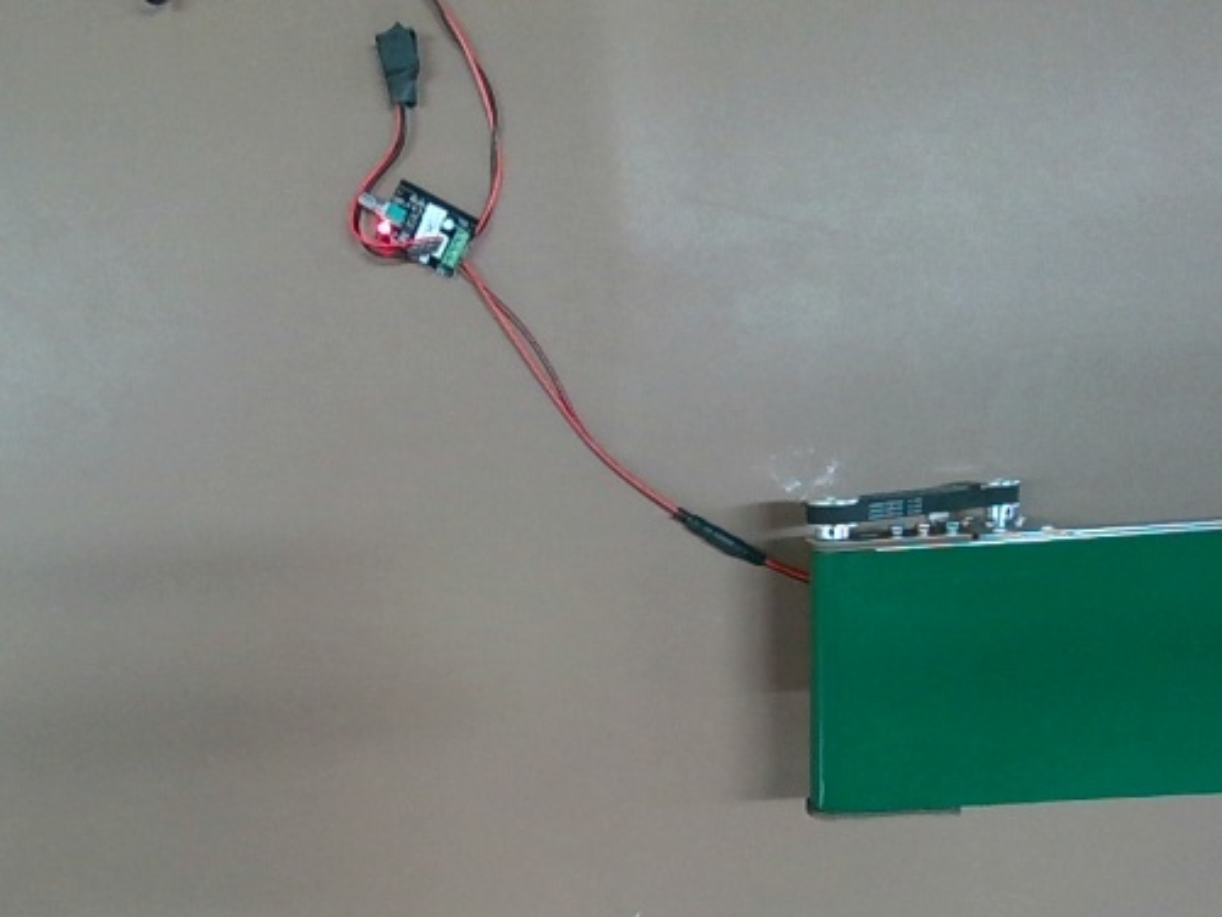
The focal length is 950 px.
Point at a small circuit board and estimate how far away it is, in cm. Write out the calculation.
Pixel: (437, 232)
Edges: (386, 205), (464, 250)
Size in pixels = √((464 − 386)² + (250 − 205)²) = 90 px
Real size ≈ 5.0 cm
Depth = focal length × real size / size in pixels = 950 × 5.0 / 90 = 52.8 cm
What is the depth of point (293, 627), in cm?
58.8
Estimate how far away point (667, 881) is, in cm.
61.4
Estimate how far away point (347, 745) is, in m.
0.603
